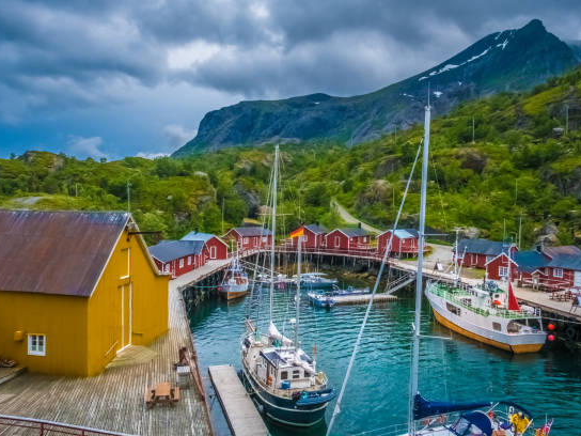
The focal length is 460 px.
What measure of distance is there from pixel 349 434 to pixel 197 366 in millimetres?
7206

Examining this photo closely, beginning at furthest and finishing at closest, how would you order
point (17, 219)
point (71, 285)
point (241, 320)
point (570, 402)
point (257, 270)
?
point (257, 270) > point (241, 320) > point (570, 402) > point (17, 219) > point (71, 285)

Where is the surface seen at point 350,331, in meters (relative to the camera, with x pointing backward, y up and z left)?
(-36.14, -8.94, -4.74)

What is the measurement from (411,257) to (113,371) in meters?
55.9

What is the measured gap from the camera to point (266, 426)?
19.0 m

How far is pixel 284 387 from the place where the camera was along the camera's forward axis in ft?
65.6

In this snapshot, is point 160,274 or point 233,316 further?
point 233,316

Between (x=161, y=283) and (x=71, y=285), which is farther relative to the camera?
(x=161, y=283)

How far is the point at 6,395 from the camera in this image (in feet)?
48.4

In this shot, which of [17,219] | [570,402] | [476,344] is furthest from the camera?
[476,344]

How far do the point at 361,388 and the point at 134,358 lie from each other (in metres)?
12.3

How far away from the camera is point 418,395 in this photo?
15.4 m

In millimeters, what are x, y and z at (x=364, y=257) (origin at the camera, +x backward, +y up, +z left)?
(-66644, -5660, -10761)

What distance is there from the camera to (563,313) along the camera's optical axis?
3312 centimetres

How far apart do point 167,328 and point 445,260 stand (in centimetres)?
4594

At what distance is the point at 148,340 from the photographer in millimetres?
22191

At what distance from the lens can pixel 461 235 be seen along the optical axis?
73.1 m

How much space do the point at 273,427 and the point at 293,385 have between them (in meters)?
2.04

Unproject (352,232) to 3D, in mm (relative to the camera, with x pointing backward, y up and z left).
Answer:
(-73595, -2322, -10000)

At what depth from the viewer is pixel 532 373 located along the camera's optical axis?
27.6 m

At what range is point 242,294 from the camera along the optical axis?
162ft

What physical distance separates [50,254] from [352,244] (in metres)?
57.8

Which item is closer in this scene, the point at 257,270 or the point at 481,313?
the point at 481,313
